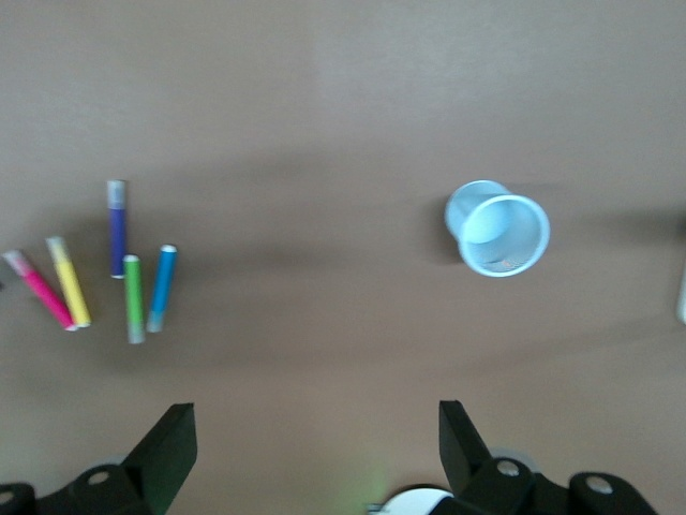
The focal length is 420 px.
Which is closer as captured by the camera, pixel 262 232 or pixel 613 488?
pixel 613 488

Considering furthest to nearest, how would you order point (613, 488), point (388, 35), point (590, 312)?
point (590, 312)
point (388, 35)
point (613, 488)

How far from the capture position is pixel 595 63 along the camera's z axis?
458 millimetres

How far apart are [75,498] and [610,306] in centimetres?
62.4

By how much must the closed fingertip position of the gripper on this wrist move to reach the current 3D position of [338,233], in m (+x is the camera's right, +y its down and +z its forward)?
(0.001, -0.093, 0.371)

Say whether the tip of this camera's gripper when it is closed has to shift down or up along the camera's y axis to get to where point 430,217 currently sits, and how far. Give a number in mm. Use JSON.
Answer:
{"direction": "up", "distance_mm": 113}

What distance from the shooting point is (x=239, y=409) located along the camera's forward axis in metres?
0.63

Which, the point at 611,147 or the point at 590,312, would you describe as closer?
the point at 611,147

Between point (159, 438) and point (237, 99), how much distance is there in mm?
439

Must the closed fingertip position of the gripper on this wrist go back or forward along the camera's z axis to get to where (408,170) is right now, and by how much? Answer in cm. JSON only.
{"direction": "forward", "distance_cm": 34.1}

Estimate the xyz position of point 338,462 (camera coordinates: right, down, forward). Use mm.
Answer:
(-12, 327, 663)

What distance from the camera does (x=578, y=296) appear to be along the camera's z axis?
0.55 meters

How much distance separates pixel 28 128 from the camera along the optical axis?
50.2 cm

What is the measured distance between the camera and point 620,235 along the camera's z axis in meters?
0.52

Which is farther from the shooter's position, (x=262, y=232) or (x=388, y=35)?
(x=262, y=232)

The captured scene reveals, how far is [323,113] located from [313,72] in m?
0.04

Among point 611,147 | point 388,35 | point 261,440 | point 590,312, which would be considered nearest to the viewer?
point 388,35

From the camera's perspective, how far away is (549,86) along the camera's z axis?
468 mm

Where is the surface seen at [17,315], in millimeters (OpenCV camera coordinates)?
(-472, 82, 591)

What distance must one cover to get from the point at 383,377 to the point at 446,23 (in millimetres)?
460

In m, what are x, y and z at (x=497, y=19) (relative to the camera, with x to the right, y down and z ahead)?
(0.166, -0.260, 0.447)

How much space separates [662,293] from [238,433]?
2.107ft

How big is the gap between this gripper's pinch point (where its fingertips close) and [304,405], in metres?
0.49

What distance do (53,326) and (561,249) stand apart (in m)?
0.71

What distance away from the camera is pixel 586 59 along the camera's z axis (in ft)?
1.50

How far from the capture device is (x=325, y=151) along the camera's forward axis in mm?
500

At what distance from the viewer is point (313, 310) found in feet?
1.88
